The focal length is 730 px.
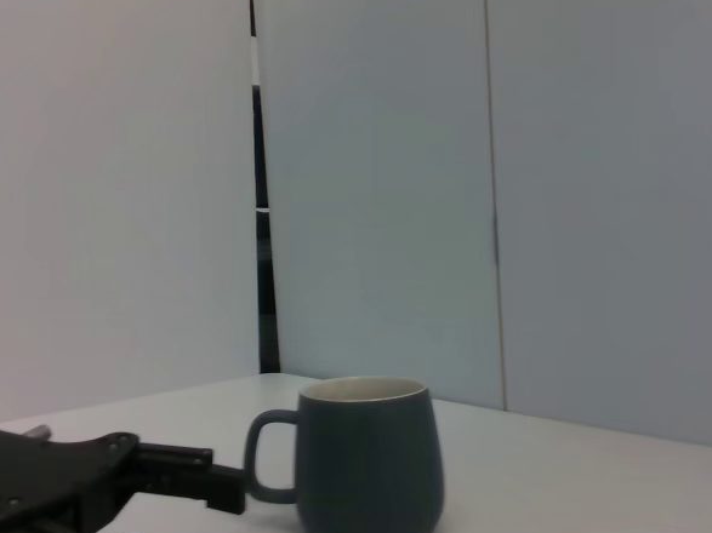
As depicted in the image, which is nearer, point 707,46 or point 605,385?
point 707,46

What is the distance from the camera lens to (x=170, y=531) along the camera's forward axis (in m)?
0.470

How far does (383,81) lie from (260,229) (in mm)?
305

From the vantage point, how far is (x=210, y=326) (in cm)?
98.6

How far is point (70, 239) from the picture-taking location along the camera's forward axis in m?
0.849

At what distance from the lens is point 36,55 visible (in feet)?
2.669

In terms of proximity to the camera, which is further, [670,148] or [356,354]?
[356,354]

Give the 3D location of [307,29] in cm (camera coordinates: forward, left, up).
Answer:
(94.8, 6.2, 30.6)

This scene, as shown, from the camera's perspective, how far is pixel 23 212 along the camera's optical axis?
81.1cm

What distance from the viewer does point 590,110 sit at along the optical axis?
0.662 meters

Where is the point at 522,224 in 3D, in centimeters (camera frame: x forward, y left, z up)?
(72.4, -16.4, 4.1)

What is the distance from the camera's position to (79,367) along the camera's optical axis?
86.2cm

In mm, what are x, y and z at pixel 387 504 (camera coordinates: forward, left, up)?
(420, -18, -135)

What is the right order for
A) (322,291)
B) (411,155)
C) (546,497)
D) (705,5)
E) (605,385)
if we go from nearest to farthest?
(546,497)
(705,5)
(605,385)
(411,155)
(322,291)

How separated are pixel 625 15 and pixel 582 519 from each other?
0.419 meters

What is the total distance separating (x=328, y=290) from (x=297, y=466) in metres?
0.523

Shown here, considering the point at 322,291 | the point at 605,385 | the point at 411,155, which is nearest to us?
the point at 605,385

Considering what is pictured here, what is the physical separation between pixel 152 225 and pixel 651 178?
0.585 meters

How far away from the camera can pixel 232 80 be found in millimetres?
994

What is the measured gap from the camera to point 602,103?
65.2cm

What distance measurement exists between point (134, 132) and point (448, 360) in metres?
0.465

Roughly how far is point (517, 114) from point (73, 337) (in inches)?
21.79

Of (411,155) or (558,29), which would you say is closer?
(558,29)
